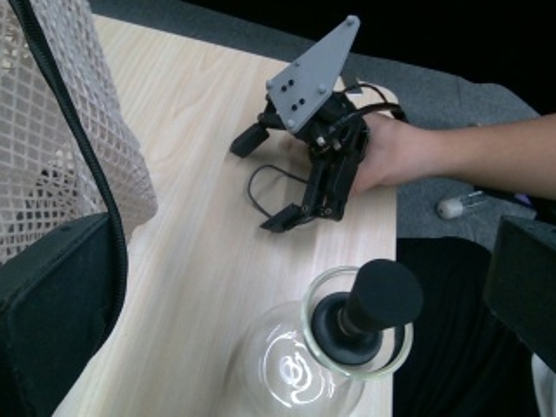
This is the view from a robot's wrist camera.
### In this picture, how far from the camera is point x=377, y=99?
It's roughly 49.9 centimeters from the lens.

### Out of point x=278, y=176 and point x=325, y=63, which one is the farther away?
Point x=278, y=176.

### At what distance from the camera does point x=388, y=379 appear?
Roughly 31.2 centimeters from the viewpoint.

